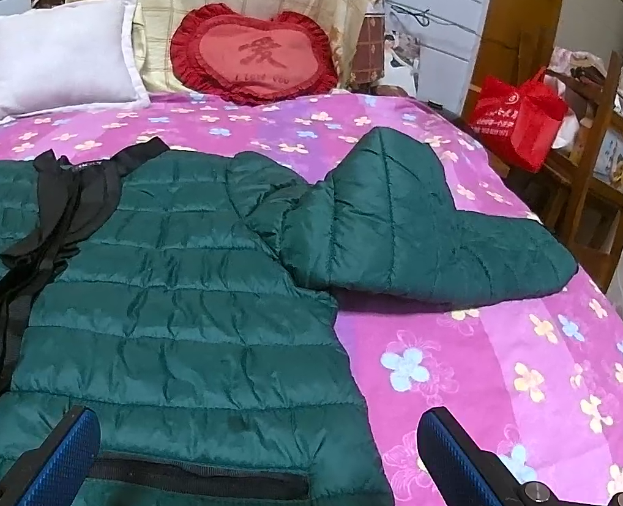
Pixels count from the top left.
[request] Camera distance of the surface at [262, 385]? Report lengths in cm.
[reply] 18.9 cm
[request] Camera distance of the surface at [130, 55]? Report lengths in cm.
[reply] 73.1 cm
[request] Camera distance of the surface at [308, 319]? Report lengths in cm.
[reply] 24.1 cm
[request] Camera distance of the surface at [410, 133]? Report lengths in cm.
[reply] 75.2 cm
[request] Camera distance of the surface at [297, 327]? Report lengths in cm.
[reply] 23.3 cm
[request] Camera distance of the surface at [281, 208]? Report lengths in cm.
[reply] 31.5 cm
